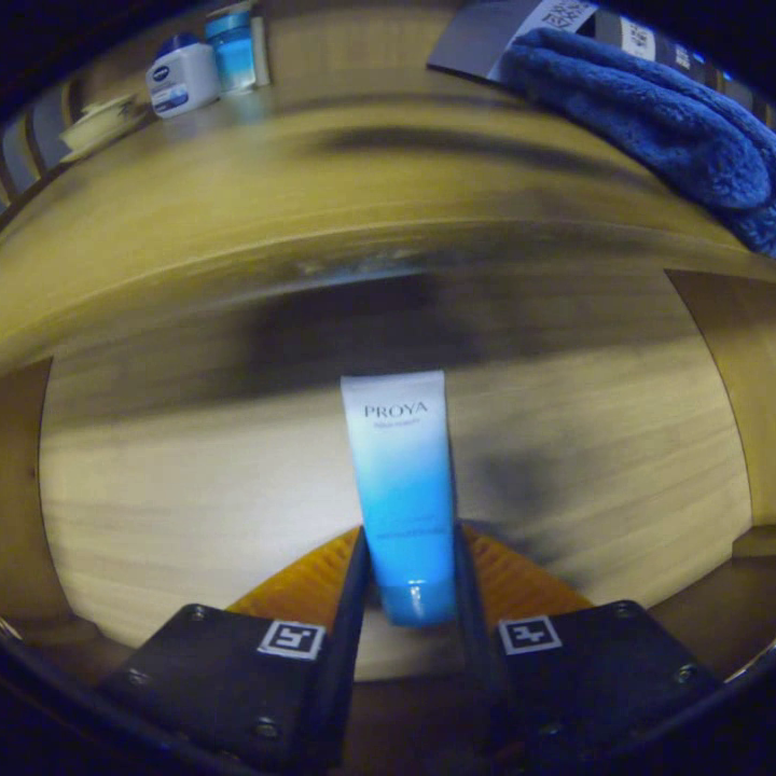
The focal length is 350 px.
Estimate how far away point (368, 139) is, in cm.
7.3
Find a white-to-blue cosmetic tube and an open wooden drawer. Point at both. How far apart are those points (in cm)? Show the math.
White-to-blue cosmetic tube: at (401, 485), depth ~ 12.2 cm
Open wooden drawer: at (198, 485), depth ~ 14.2 cm
Gap across the image ~ 9.8 cm
Depth gap = 14.2 - 12.2 = 2.0 cm
Distance = sqrt(gap across the image**2 + depth gap**2) = sqrt(9.8**2 + 2.0**2) = 10.0 cm
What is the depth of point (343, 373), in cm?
16.2
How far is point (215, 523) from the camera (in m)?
0.137
